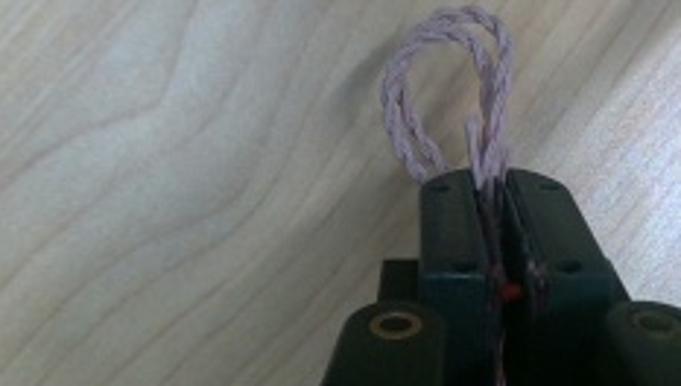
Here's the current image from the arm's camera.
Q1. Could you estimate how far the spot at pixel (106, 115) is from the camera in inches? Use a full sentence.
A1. From where the picture was taken, the spot at pixel (106, 115) is about 5 in away.

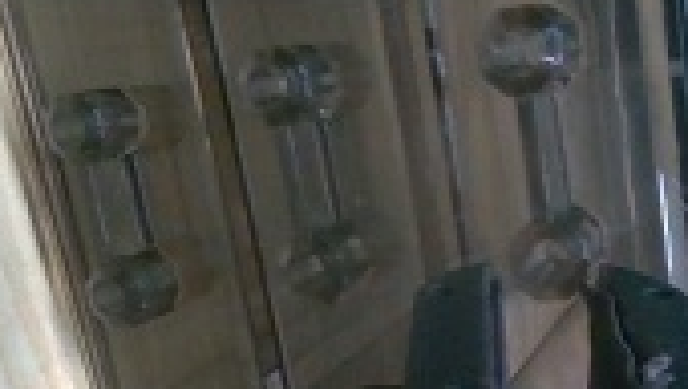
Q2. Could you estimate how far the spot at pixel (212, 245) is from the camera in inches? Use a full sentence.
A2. From where the picture was taken, the spot at pixel (212, 245) is about 6 in away.

